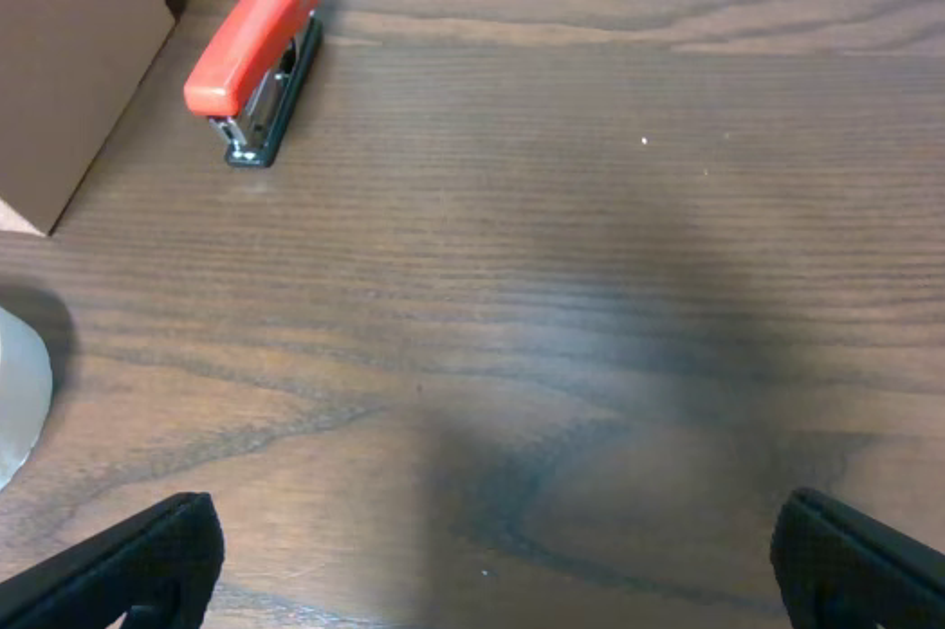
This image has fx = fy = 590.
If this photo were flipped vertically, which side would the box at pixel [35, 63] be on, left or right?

Left

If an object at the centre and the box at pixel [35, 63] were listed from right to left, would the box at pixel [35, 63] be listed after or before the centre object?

After

